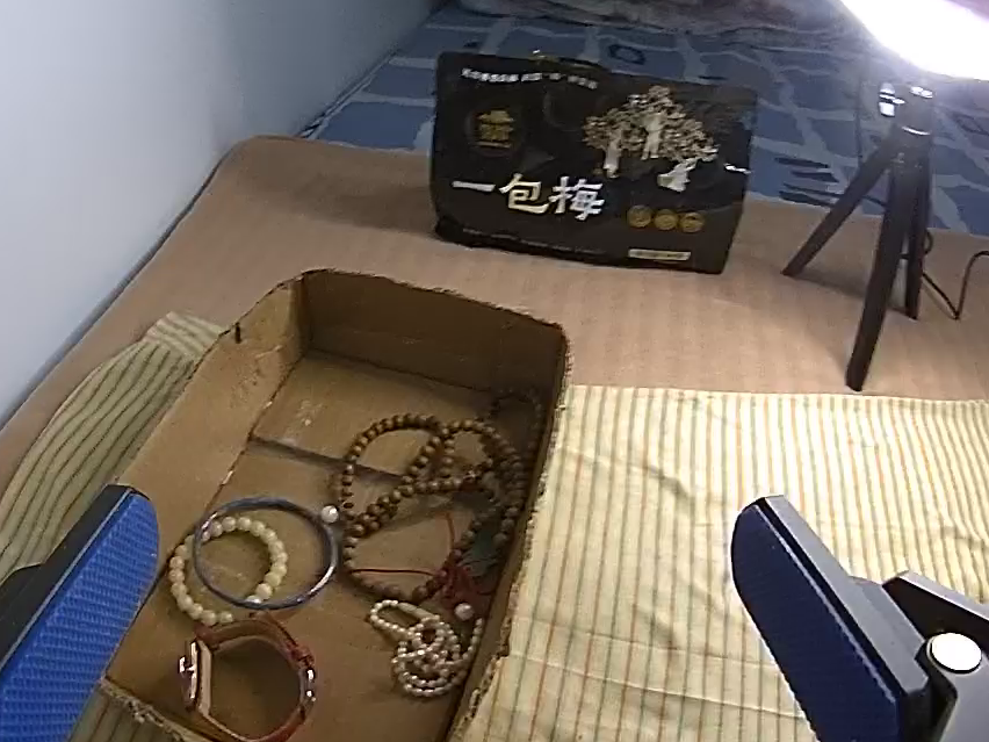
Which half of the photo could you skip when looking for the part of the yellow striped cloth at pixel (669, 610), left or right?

left

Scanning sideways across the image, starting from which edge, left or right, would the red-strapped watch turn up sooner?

left

